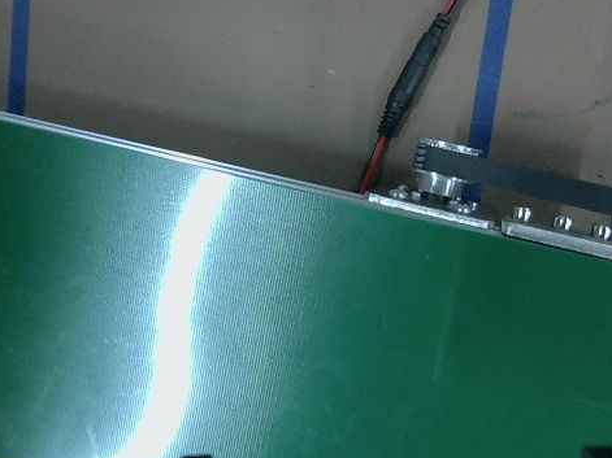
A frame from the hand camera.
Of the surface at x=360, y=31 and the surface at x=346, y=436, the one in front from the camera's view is the surface at x=346, y=436.
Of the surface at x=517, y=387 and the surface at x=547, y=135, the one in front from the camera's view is the surface at x=517, y=387.
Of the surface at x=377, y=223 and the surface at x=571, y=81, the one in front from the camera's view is the surface at x=377, y=223.
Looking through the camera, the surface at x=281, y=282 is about 23.5 centimeters away.
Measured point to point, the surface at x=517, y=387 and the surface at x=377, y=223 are 8.0 centimeters apart.
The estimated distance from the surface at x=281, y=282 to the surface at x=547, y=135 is 13.9 centimeters.
